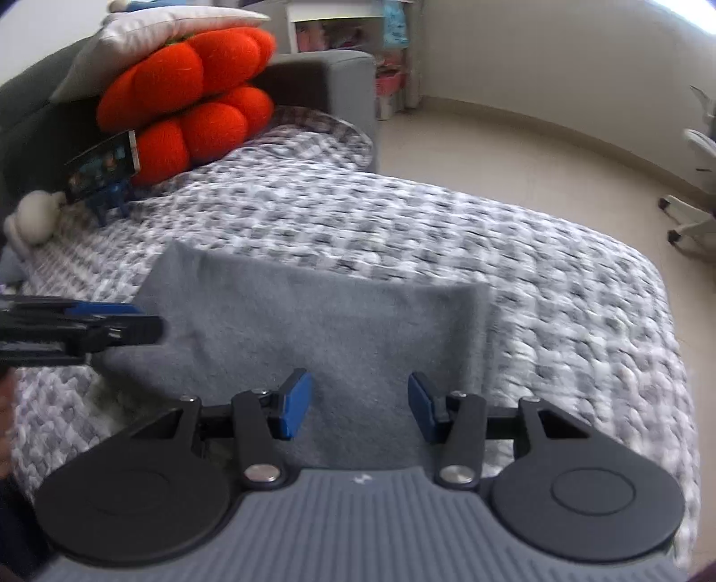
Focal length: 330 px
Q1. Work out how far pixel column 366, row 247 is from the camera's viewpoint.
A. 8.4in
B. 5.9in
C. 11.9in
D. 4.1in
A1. C.

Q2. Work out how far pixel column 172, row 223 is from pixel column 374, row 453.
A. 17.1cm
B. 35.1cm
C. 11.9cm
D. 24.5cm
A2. B.

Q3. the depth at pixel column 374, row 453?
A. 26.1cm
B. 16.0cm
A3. B.

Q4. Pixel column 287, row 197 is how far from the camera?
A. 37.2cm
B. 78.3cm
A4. A.

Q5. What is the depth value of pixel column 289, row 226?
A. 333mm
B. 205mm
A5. A.

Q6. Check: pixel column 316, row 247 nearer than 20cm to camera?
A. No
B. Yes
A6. A.

